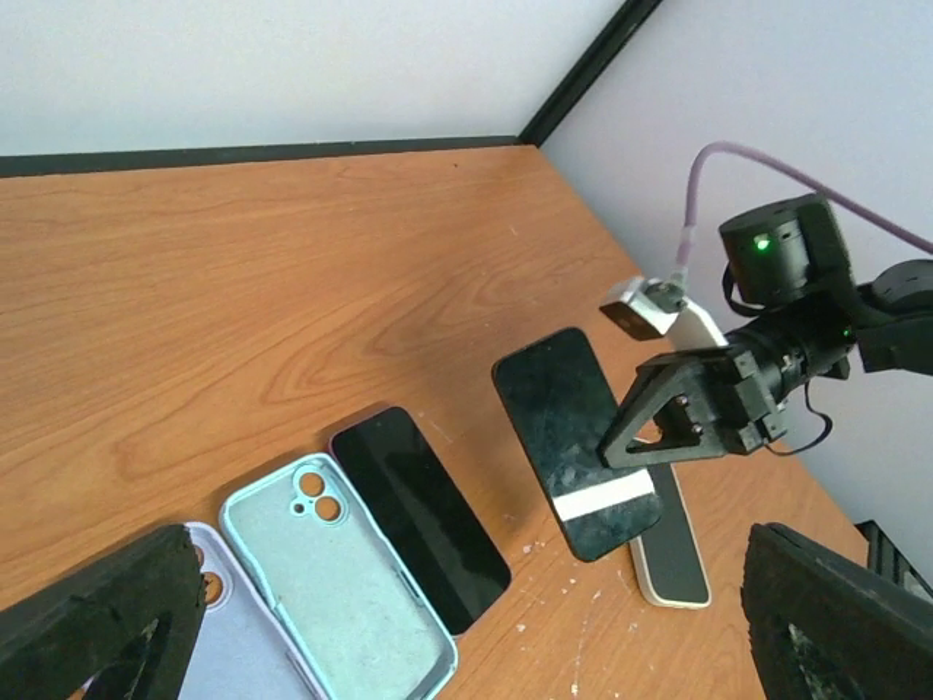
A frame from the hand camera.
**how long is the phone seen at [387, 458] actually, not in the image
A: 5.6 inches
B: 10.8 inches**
A

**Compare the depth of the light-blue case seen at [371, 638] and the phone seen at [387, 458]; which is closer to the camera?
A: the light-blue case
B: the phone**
A

